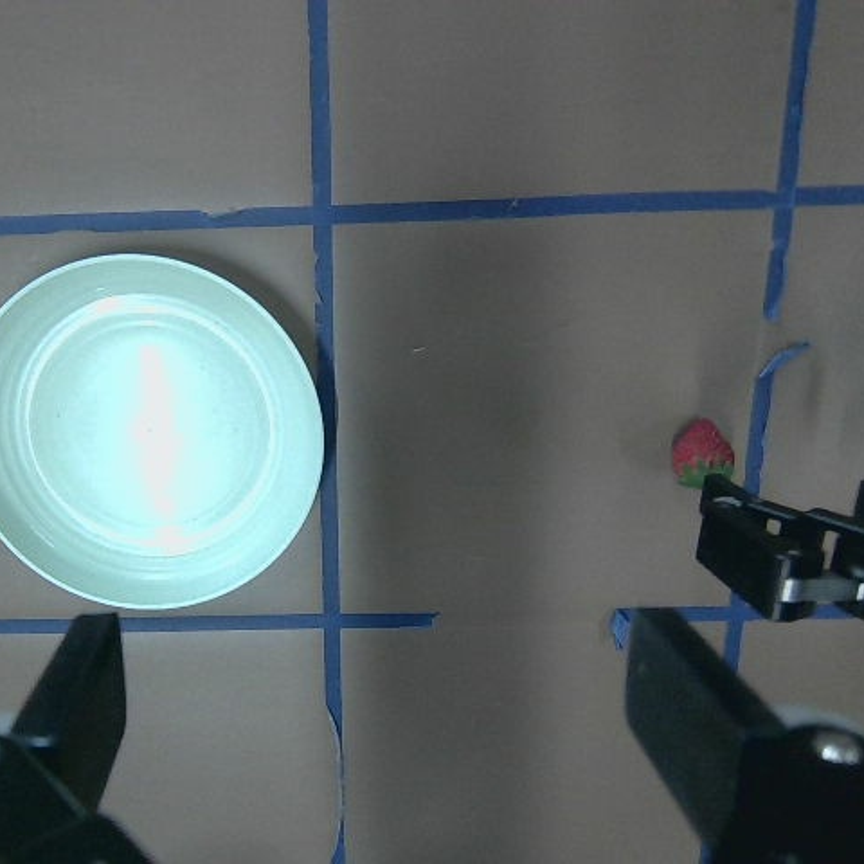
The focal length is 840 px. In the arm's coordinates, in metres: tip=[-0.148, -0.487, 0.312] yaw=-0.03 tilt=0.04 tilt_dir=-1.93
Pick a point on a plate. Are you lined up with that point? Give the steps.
Plate: at (141, 423)
Going straight down, the gripper lands at: (353, 362)
Gap right in the image ≈ -0.119 m
Gap up in the image ≈ -0.033 m
Image right, in the arm's axes = (cos(yaw), sin(yaw)) = (cos(-0.03), sin(-0.03)) = (1.000, -0.030)
Image up, in the arm's axes = (-sin(yaw), cos(yaw)) = (0.030, 1.000)
Move = gap right × image right + gap up × image up = -0.119 × (1.000, -0.030) + (-0.033) × (0.030, 1.000) = (-0.120, -0.029) m
New position = tip + move = (-0.148, -0.487) + (-0.120, -0.029) = (-0.268, -0.516) m
Length of the move = √((-0.120)² + (-0.029)²) = 0.123 m
Lined up (within 0.02 m)? 0.123 ≥ 0.02, so no
